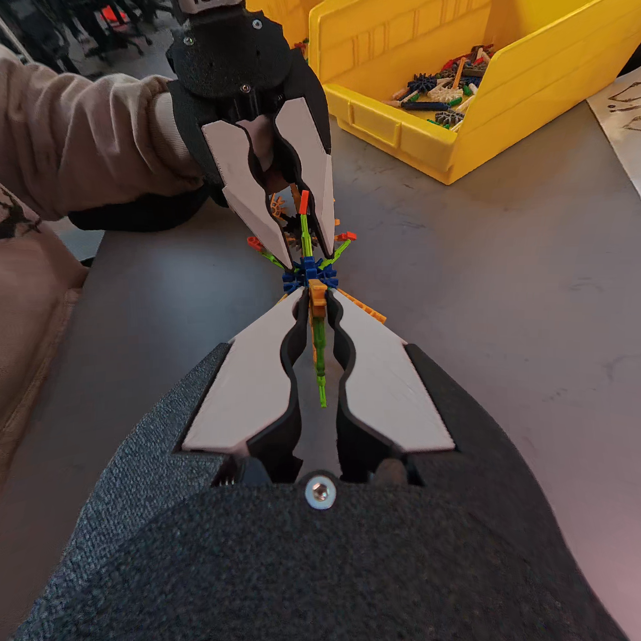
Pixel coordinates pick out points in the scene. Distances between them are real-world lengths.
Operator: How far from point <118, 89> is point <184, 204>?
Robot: Roughly 101 mm.
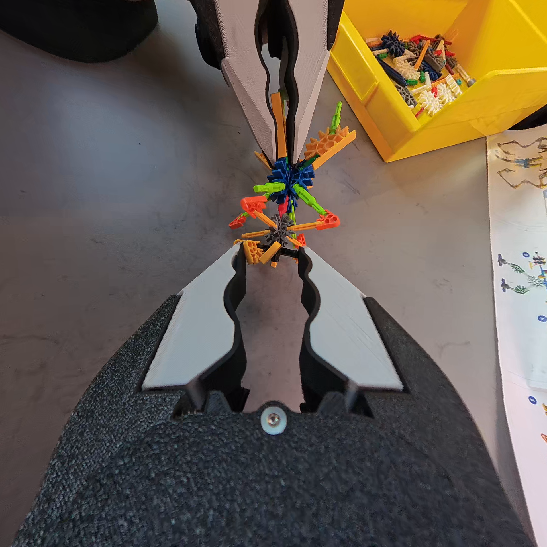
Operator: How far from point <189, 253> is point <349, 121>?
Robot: Roughly 239 mm.
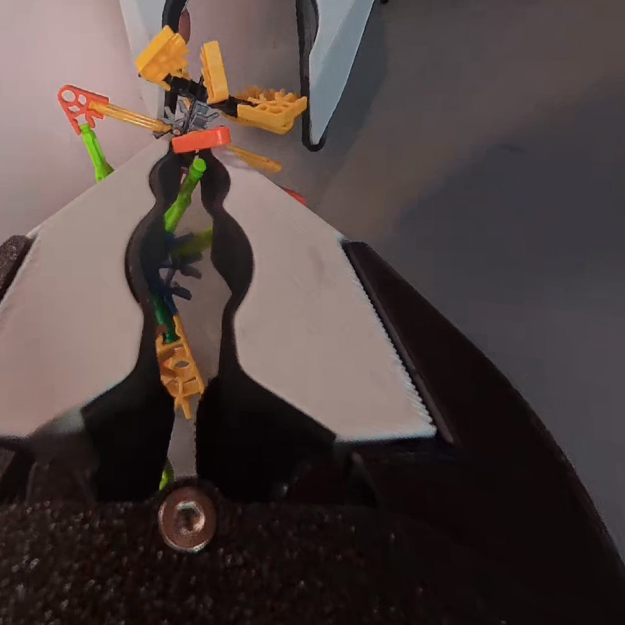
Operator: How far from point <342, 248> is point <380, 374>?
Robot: Roughly 28 mm.
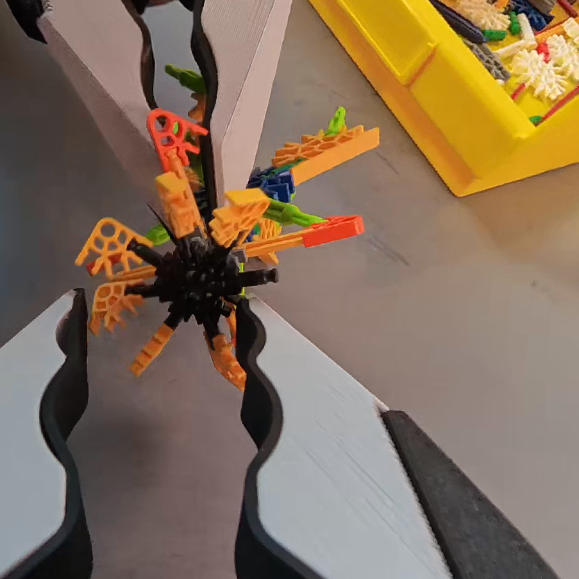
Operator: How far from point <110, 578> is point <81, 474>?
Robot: Roughly 33 mm.
